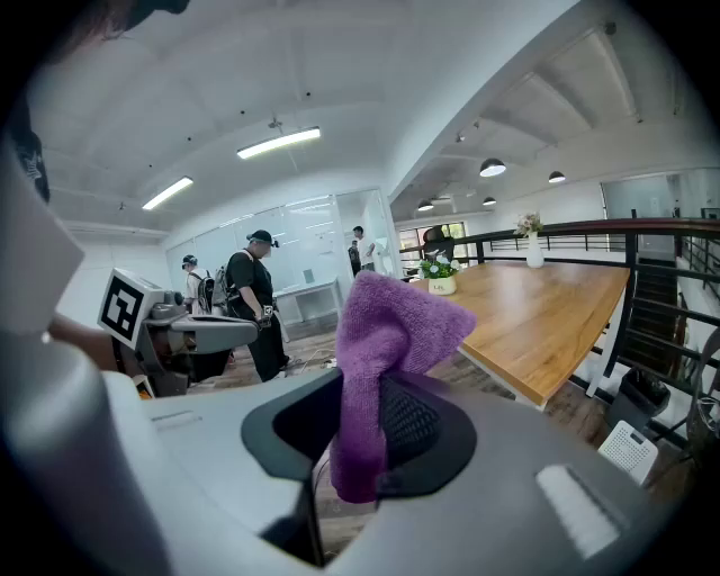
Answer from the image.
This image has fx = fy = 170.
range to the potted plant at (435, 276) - 73.9 cm
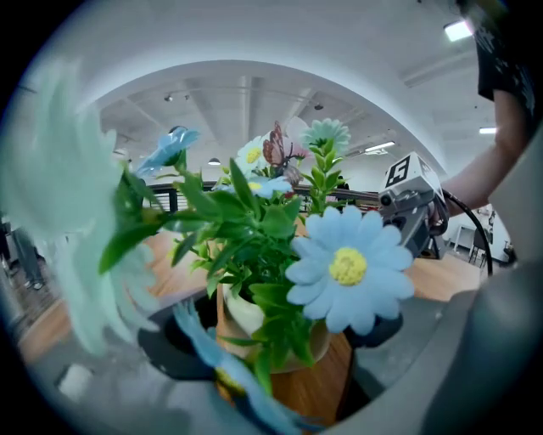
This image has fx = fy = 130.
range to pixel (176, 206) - 88.9 cm
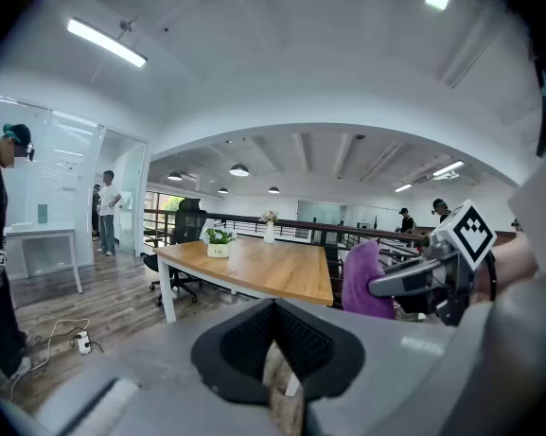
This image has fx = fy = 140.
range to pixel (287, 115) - 155.7 cm
